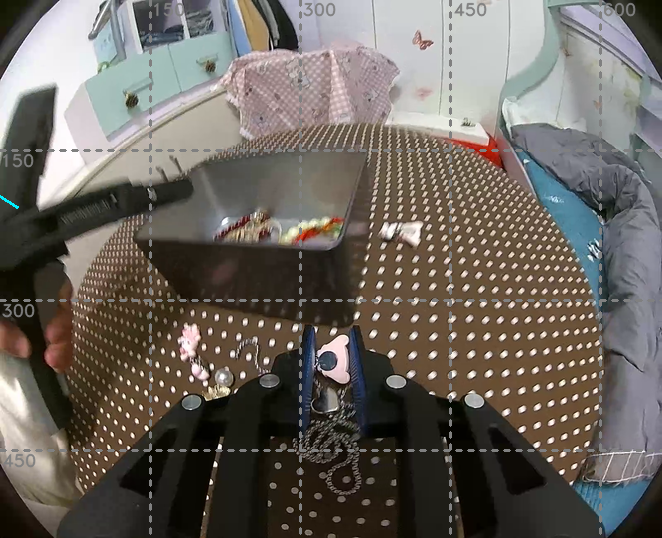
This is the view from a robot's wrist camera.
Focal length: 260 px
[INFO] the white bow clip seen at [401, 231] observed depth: 185 mm
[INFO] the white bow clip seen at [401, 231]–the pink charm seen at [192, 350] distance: 169 mm
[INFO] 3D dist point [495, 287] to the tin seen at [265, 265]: 150 mm
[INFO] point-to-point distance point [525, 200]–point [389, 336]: 219 mm
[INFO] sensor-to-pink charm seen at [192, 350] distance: 143 mm
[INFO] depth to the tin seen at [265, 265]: 116 mm
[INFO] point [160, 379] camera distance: 135 mm
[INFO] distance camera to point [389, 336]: 141 mm
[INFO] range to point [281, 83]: 789 mm
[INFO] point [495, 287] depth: 151 mm
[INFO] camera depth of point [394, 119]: 1213 mm
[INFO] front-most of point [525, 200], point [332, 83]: point [525, 200]
